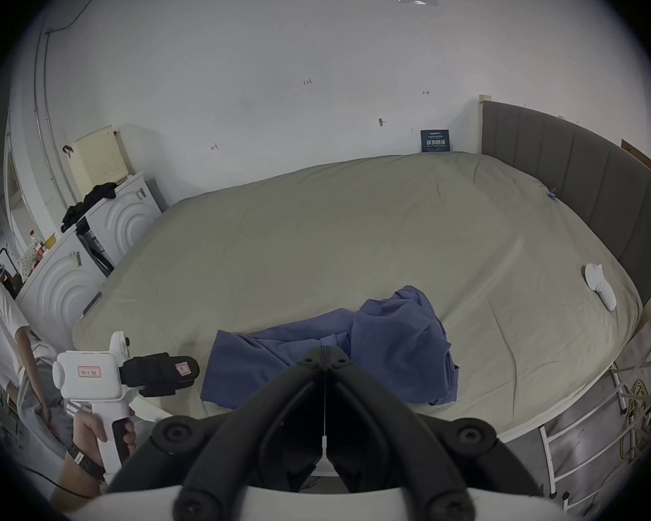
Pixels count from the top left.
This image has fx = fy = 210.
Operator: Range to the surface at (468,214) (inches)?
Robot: Around 19.2 in
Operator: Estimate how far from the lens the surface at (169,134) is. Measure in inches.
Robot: Around 38.5 in
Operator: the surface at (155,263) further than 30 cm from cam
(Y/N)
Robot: Y
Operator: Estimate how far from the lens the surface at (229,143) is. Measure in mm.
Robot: Around 1050 mm
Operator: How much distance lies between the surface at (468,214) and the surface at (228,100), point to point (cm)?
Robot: Around 126.8 cm
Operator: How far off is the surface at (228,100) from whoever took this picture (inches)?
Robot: Around 34.5 in
